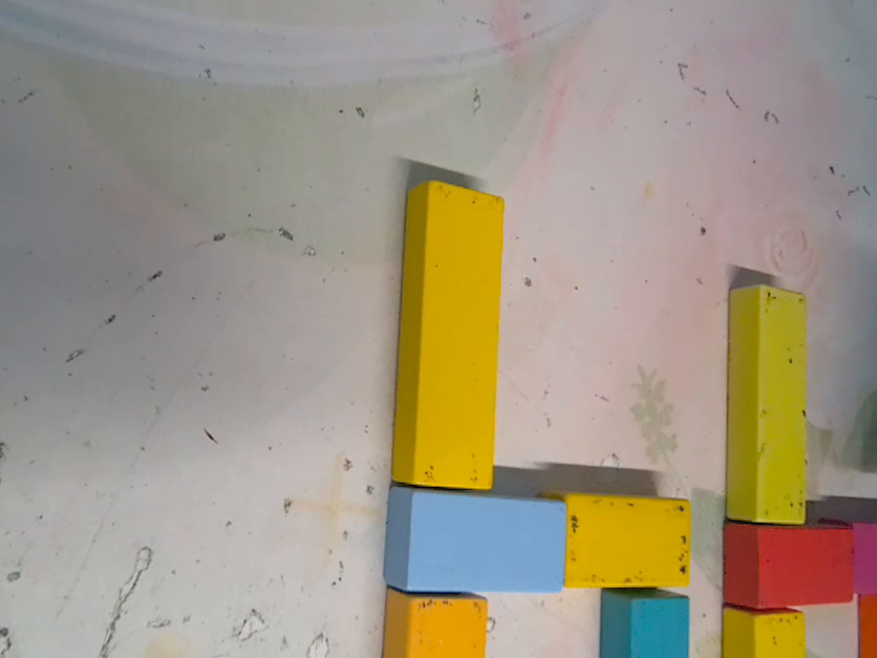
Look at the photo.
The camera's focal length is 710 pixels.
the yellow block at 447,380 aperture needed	3 cm
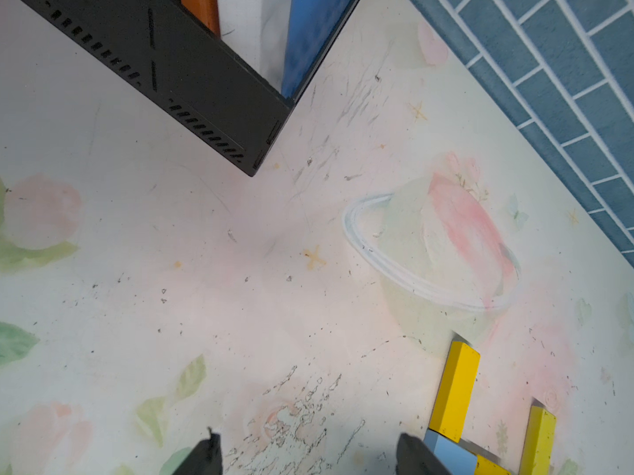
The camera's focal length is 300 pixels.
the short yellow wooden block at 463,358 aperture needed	3 cm
